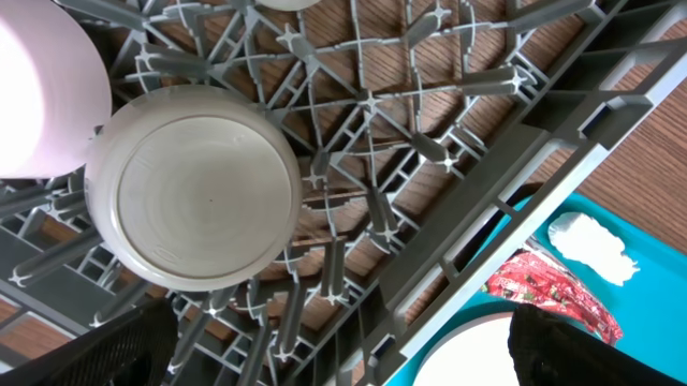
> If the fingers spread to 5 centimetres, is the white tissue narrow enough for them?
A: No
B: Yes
B
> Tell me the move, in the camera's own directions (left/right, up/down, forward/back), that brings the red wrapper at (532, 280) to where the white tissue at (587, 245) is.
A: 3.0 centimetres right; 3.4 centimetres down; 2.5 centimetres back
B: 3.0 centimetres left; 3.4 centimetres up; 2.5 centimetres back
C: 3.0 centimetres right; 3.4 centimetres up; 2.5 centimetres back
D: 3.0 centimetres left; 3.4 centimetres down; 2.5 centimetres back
C
